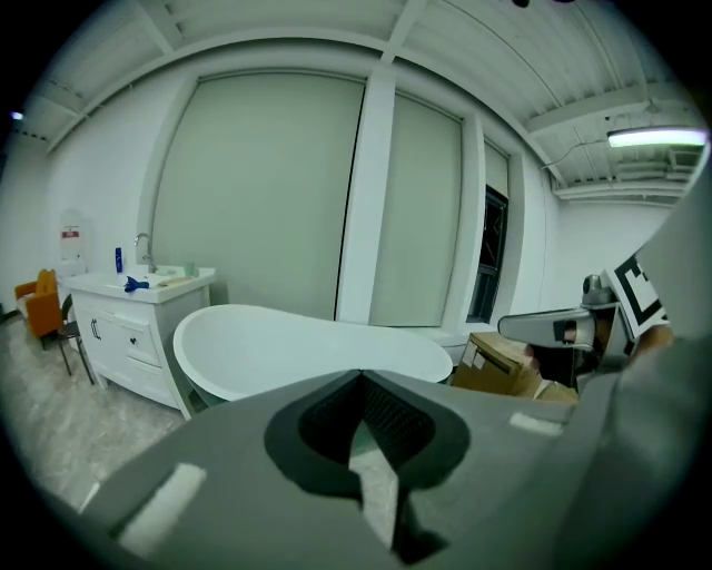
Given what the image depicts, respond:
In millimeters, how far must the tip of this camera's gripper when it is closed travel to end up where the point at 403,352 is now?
1034

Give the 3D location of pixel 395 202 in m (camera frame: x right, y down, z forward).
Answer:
(0.267, -0.611, 1.127)

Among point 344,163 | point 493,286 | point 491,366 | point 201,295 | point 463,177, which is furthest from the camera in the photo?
point 493,286

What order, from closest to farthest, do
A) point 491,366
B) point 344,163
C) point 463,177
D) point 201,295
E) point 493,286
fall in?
point 201,295 < point 491,366 < point 344,163 < point 463,177 < point 493,286

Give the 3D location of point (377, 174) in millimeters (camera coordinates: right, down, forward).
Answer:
(119, -702, 933)

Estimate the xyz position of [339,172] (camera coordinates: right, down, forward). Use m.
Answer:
(-0.126, -0.769, 0.998)

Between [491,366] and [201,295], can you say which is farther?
[491,366]

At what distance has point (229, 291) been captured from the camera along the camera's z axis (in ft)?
3.229

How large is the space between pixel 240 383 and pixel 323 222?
102.6 cm

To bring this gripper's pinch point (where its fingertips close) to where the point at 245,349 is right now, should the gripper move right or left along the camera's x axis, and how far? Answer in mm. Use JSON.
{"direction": "left", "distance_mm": 590}

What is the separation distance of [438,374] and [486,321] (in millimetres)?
1518

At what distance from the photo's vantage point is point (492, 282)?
1.643m

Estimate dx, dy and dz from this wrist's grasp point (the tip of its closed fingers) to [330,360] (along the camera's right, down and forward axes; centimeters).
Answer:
(-17.8, 40.2, 87.1)

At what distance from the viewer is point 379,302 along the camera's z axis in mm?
1257

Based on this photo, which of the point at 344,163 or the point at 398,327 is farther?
the point at 398,327

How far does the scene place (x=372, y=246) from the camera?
101.7 cm

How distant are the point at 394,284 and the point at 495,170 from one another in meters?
1.706

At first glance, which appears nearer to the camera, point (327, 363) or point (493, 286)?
point (327, 363)

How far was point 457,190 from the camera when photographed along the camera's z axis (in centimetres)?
122.0

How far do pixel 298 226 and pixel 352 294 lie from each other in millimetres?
559

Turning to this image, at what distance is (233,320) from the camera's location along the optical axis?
0.734 meters

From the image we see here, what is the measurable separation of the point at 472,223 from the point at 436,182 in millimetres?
440

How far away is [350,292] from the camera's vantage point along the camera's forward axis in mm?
1044

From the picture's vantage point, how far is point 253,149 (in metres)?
0.828

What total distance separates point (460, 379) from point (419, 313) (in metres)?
0.614

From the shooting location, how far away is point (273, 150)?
86.4cm

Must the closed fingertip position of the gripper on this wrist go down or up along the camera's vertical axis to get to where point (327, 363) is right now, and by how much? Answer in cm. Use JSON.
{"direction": "down", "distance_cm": 42.2}
